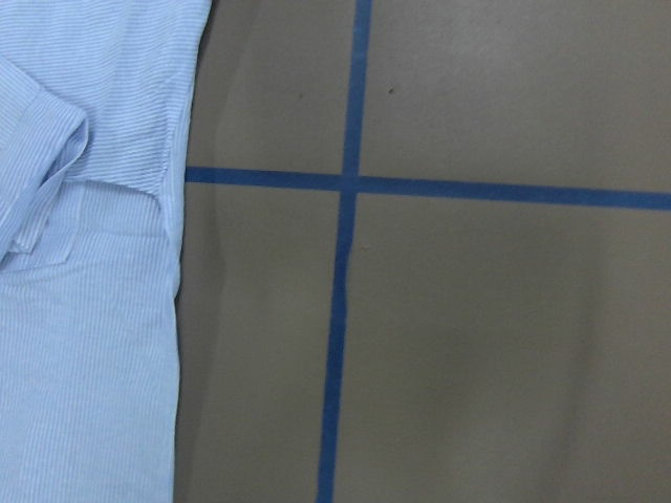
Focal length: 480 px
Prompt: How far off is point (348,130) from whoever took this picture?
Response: roughly 29.0 cm

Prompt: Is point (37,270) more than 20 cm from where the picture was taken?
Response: yes

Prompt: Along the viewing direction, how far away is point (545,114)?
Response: roughly 27.7 cm

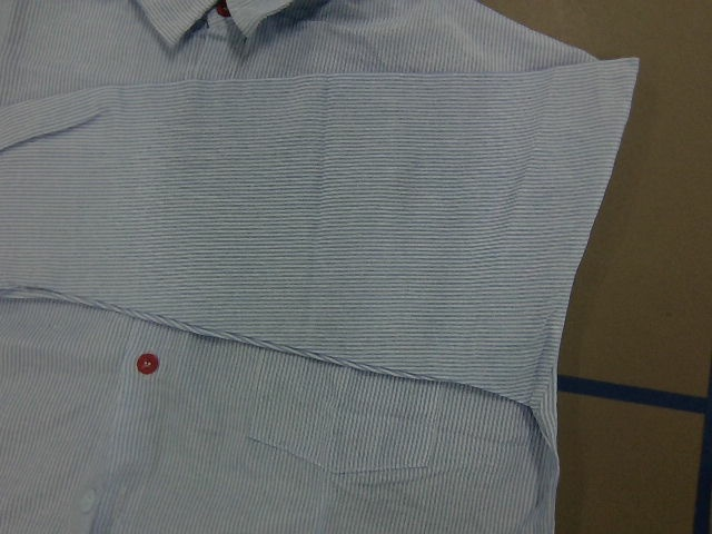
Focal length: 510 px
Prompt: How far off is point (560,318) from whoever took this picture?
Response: roughly 31.2 cm

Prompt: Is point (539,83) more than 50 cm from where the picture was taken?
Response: no

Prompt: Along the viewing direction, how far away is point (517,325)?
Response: roughly 31.6 cm

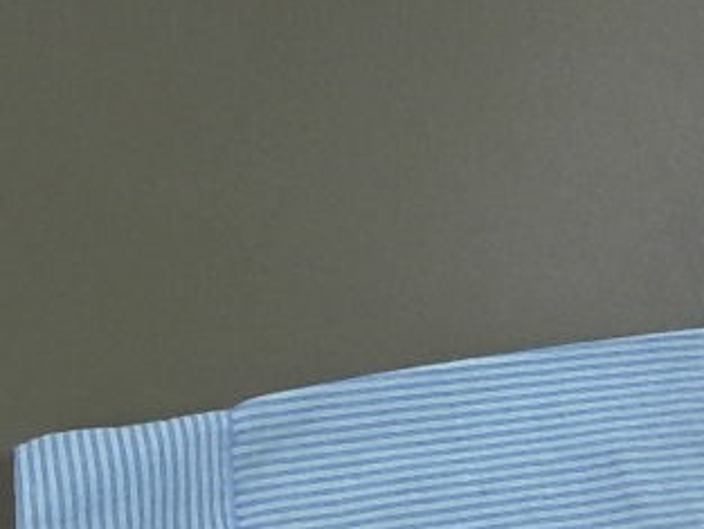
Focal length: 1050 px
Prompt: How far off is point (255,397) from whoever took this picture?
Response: roughly 22.1 cm

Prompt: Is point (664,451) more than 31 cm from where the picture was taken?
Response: no

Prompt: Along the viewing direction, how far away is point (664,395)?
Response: roughly 25.1 cm

